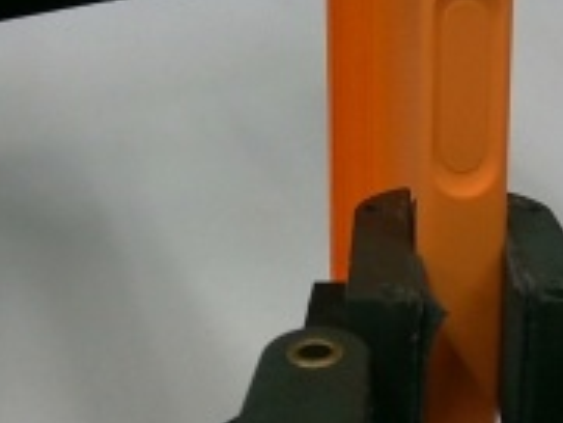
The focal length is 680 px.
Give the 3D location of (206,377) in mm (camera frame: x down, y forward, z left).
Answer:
(49, 204, 21)

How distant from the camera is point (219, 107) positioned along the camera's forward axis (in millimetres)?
339

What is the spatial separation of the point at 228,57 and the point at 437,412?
32.1cm

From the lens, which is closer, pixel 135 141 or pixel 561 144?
pixel 561 144

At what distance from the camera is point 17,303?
0.244m

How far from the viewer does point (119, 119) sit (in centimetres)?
33.9

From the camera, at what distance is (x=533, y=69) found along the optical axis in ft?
1.091

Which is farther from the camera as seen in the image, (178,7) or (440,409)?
(178,7)

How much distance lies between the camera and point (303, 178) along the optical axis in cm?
28.0

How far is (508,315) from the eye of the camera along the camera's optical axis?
0.265 feet

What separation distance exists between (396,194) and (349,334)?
42mm

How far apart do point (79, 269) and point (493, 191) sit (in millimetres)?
198

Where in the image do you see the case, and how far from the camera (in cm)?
(427, 69), 7.9 cm

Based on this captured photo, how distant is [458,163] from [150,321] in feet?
0.539

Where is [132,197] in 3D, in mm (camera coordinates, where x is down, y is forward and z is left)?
(-6, 286, 59)

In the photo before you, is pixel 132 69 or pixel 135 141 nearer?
pixel 135 141

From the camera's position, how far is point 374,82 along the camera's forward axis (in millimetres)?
133

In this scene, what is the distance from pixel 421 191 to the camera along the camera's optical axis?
83 mm
